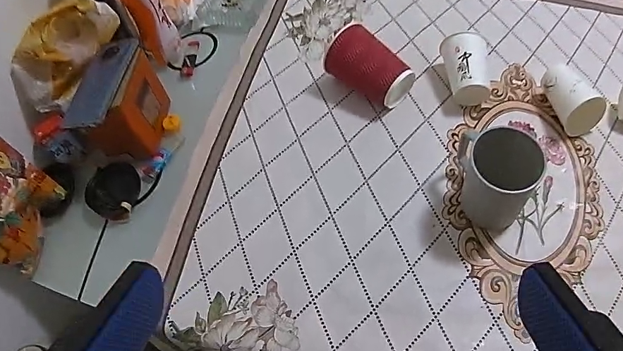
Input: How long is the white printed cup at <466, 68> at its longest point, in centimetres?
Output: Approximately 10.6 centimetres
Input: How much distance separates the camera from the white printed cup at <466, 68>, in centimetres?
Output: Approximately 56.4 centimetres
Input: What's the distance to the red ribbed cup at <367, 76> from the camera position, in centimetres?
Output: Approximately 57.2 centimetres
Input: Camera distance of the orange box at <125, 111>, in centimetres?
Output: Approximately 51.5 centimetres
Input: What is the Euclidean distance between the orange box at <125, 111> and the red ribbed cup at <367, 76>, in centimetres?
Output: Approximately 32.3 centimetres
